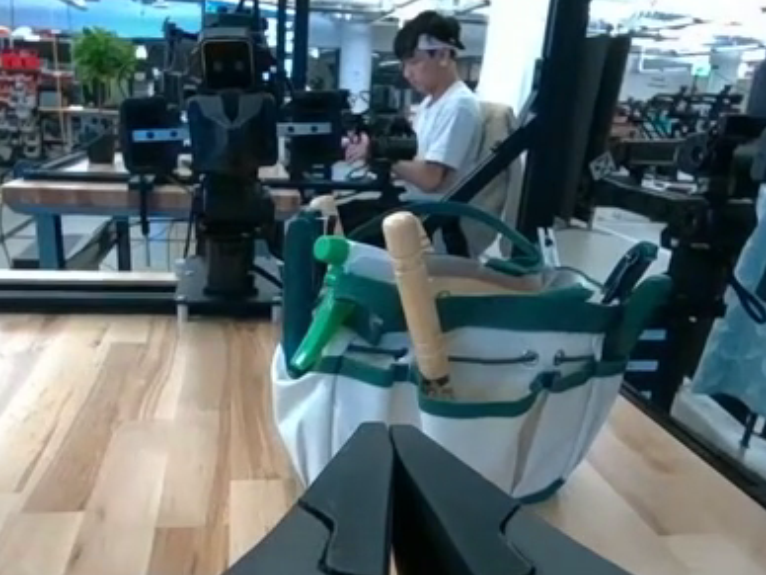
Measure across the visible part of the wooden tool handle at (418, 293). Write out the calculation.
Physical size: about 10.5 cm
Edge pixels: (398, 213), (444, 395)
Apparent size = sqrt((444 - 398)^2 + (395 - 213)^2) = 188 px
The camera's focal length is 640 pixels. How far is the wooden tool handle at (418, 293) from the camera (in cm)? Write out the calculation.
Depth = focal length * physical size / apparent size = 640 * 10.5 / 188 = 35.7 cm
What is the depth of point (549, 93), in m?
0.736
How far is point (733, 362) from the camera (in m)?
2.632
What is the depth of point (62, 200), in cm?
171.5
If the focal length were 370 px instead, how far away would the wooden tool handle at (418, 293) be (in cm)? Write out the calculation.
Depth = focal length * physical size / apparent size = 370 * 10.5 / 188 = 20.7 cm
